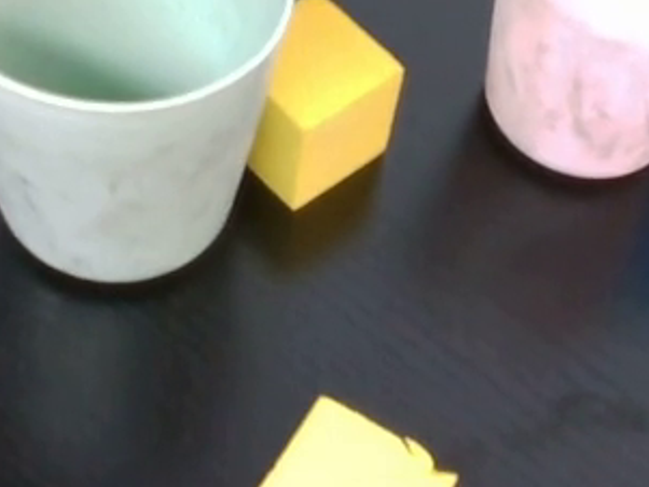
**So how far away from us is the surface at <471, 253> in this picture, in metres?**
About 0.374 m.

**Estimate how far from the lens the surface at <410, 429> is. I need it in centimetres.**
About 34.0 cm.

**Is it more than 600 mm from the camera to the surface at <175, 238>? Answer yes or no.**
No.

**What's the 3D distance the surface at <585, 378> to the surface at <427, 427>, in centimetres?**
About 4.8 cm.

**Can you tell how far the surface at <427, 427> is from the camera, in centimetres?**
About 34.1 cm.

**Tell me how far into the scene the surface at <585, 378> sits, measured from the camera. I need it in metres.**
About 0.355 m.

